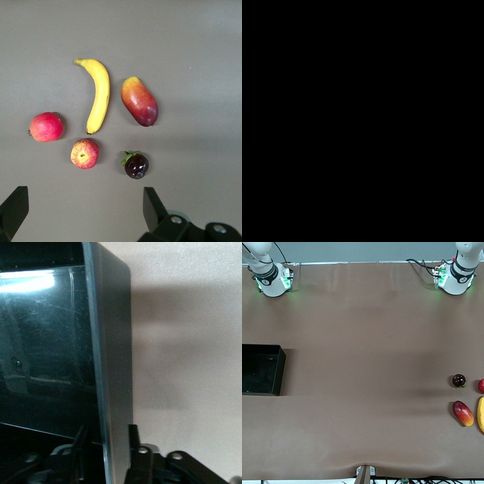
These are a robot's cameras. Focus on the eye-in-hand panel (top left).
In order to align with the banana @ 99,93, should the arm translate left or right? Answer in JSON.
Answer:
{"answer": "right"}
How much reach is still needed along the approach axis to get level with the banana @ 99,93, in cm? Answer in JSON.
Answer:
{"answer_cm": 30.7}
